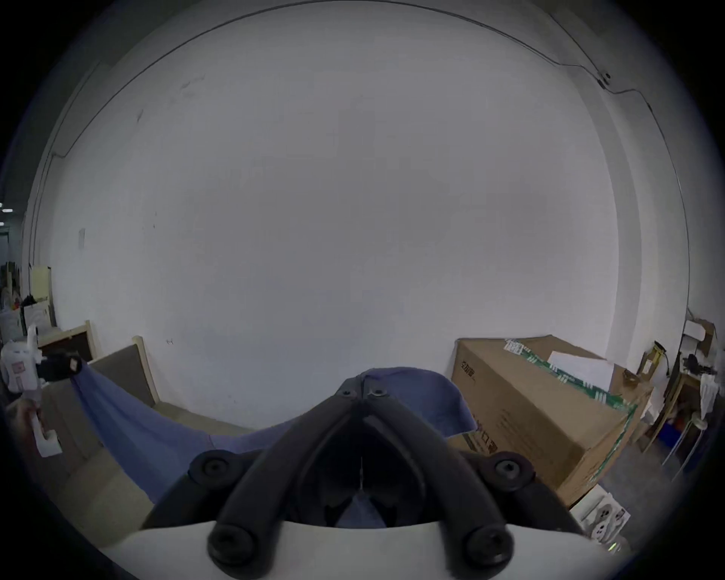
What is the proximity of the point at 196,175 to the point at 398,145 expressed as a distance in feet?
2.701

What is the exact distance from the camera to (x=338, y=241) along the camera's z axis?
2.227ft

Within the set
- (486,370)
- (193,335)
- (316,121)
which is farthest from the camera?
(193,335)

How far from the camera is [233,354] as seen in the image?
72.6 cm

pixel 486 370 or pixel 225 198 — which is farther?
pixel 225 198

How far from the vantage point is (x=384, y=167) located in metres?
0.647

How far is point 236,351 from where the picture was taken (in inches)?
28.53

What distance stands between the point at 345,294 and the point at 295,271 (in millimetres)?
185

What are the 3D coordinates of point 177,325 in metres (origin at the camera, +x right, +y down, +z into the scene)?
(-0.821, 0.156, 0.710)

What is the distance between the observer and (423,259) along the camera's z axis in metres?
0.689

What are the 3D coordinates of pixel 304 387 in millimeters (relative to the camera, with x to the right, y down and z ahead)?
(-220, 370, 745)

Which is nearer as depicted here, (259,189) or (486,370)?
(486,370)

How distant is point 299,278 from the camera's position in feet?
2.271

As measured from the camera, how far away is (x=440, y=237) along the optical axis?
0.680 m

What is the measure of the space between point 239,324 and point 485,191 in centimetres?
104.4

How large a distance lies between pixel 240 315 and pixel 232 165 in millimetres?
580

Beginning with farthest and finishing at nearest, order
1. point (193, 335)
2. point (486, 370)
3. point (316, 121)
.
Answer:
point (193, 335)
point (316, 121)
point (486, 370)

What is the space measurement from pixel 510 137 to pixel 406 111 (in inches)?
18.61

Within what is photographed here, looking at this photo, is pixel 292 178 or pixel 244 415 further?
pixel 244 415

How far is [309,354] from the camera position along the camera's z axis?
727 millimetres

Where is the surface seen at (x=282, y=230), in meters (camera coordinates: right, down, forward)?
(-0.270, -0.203, 0.671)

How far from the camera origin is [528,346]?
0.672 m

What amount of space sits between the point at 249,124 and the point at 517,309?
4.327 feet
